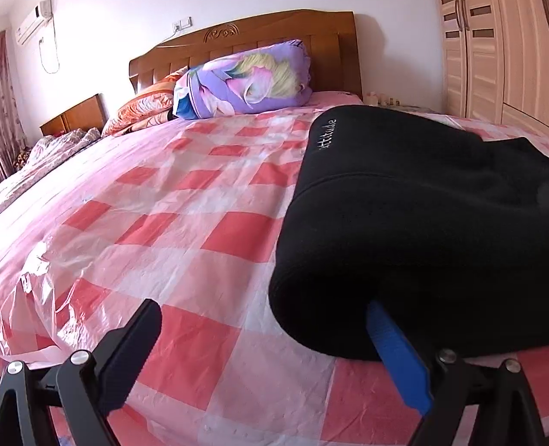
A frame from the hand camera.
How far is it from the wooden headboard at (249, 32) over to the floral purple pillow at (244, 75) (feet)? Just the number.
2.2
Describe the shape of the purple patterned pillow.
The purple patterned pillow is roughly rectangular and puffy.
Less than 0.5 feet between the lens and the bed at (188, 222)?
Nope
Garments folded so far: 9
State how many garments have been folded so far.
So far, 9 garments have been folded.
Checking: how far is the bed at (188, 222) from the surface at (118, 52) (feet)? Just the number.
8.2
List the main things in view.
The photo shows a bed with a checked cover, a black fabric item, a purple pillow, an orange pillow, wooden headboards, a cupboard and gripper fingers.
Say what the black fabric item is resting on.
a red and white checked bed cover
